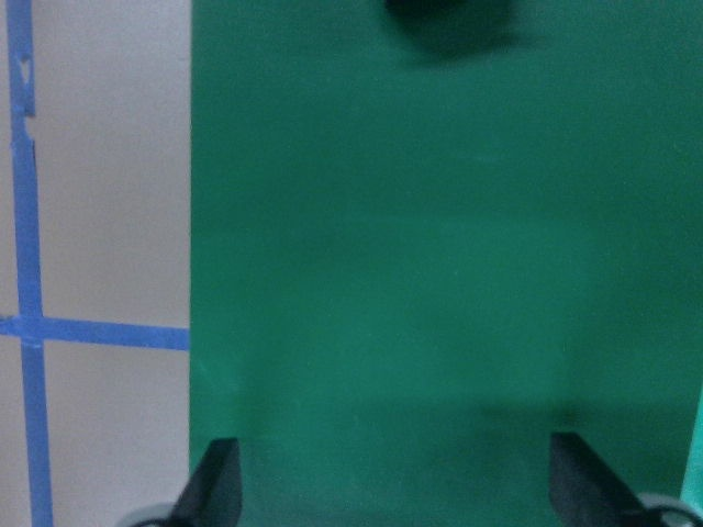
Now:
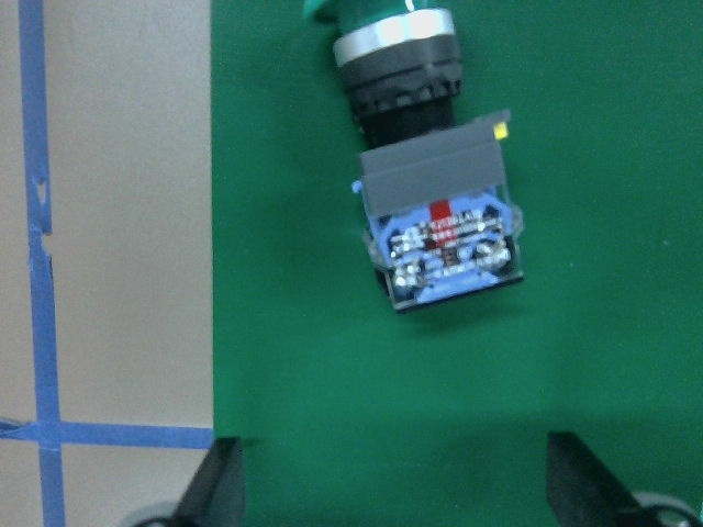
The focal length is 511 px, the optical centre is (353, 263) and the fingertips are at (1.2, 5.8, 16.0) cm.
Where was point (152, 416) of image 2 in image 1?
[137, 315]
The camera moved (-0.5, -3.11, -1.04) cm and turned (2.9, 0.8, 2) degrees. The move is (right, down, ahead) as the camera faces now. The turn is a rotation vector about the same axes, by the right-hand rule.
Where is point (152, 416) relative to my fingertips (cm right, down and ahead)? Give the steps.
Same point in image 1: (137, 315)
Lens distortion: small
Corrected for the turn = (137, 315) rotated by (-2.9, -0.8, -2) degrees = (129, 349)
Disparity in y = 349 - 416 = -67 px
Pixels from centre = 349 - 263 = 86 px
Depth = (focal length * move down - pixels from centre * move ahead) / disparity = (511 * (-3.11) - 86 * (-1.04)) / (-67) = (-1589.21 - (-89.44)) / (-67) = -1499.77 / (-67) = 22.4 cm
Right of the camera = (x - centre x) * depth / focal length = (152 - 353) * 22.4 / 511 = -8.8 cm
Down from the camera = (y - centre y) * depth / focal length = (416 - 263) * 22.4 / 511 = 6.7 cm
Offset = (right, down, depth) - fingertips = (-8.8, 6.7, 22.4) - (1.2, 5.8, 16.0) = (-10.0, 0.9, 6.4) cm
Is that point where the fingertips would close? no
